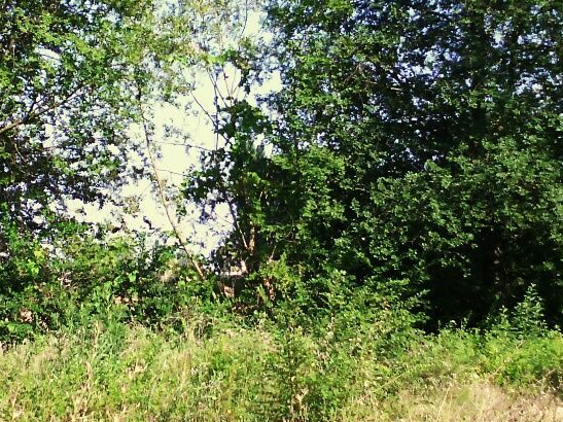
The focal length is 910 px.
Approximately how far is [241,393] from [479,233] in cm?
1049

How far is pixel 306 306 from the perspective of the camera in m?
13.6

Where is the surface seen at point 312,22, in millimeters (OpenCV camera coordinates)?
(528, -3278, 15894)

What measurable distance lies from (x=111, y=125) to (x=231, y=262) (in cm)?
314

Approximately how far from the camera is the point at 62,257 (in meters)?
14.4

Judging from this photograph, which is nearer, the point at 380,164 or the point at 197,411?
the point at 197,411

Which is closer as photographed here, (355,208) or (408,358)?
(408,358)

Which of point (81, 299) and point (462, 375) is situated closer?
point (462, 375)

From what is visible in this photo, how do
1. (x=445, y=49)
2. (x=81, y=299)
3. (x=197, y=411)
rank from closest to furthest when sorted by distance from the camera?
(x=197, y=411) → (x=81, y=299) → (x=445, y=49)

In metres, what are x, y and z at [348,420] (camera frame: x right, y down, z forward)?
(0.40, 1.30, 6.01)

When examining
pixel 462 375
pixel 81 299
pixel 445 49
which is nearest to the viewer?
pixel 462 375

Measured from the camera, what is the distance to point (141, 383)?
712 centimetres

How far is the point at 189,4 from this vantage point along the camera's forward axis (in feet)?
51.0

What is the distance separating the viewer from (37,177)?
15.8 m

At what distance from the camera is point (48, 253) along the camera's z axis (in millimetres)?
14359

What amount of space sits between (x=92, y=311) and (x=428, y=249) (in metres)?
5.79

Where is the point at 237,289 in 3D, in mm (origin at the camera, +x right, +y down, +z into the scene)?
(-775, 1328, 15765)

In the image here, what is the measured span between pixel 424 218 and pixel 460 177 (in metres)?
0.93

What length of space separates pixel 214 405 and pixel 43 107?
9710mm

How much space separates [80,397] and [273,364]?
1321 mm

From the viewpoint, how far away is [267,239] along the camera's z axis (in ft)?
51.2

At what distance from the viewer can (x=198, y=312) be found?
44.3 feet

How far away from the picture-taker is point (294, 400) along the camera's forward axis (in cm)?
604
